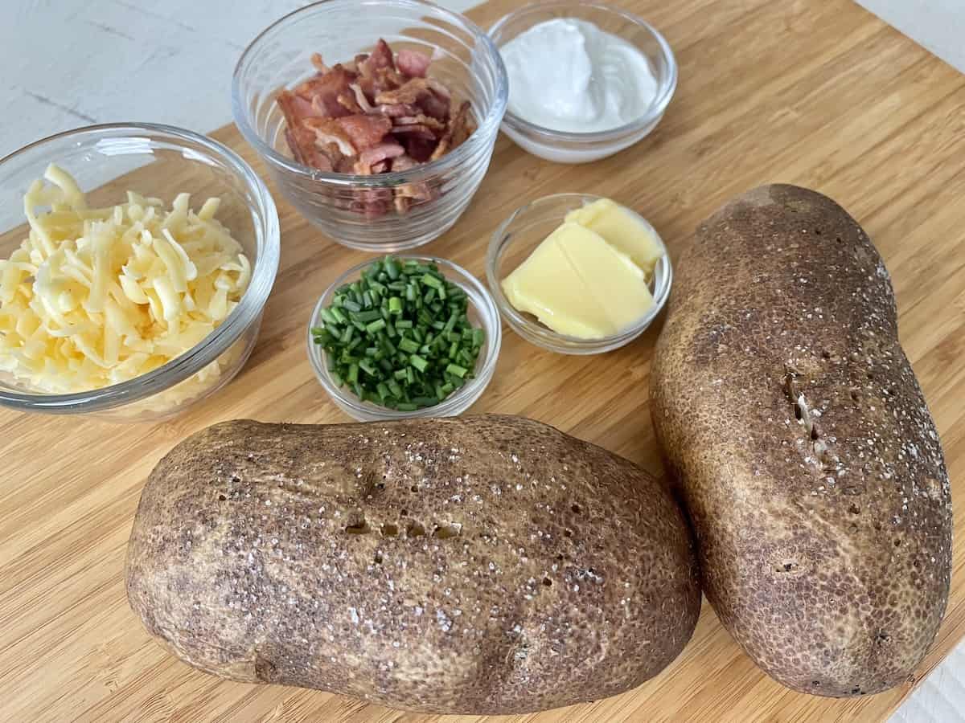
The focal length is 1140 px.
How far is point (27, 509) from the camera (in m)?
0.343
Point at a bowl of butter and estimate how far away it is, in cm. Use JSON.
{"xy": [577, 273], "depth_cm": 36.1}
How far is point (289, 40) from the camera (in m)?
0.397
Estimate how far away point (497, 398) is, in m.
0.366
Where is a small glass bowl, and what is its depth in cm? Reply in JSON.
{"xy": [457, 398], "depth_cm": 34.8}
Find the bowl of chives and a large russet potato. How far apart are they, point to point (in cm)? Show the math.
Bowl of chives: at (405, 338), depth ≈ 34.9 cm
Large russet potato: at (416, 563), depth ≈ 28.5 cm
Offset across the image ≈ 5.8 cm
Depth offset = 34.9 − 28.5 = 6.4 cm
Distance = √(offset across the image² + depth offset²) = √(5.8² + 6.4²) = 8.6 cm
